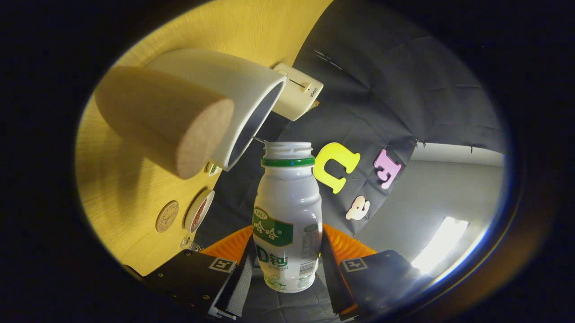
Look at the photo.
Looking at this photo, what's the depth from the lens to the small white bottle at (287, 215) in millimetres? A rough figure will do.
Roughly 89 millimeters
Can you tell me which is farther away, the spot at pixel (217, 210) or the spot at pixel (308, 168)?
The spot at pixel (217, 210)
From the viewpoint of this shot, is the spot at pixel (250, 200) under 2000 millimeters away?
Yep
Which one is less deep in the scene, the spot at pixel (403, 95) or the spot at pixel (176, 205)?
The spot at pixel (176, 205)
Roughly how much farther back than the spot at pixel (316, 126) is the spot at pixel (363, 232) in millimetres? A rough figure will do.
Roughly 253 millimeters
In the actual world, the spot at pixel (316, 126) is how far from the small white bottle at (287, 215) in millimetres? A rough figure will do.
Roughly 805 millimeters
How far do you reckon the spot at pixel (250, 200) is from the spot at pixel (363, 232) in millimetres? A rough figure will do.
Roughly 1013 millimeters
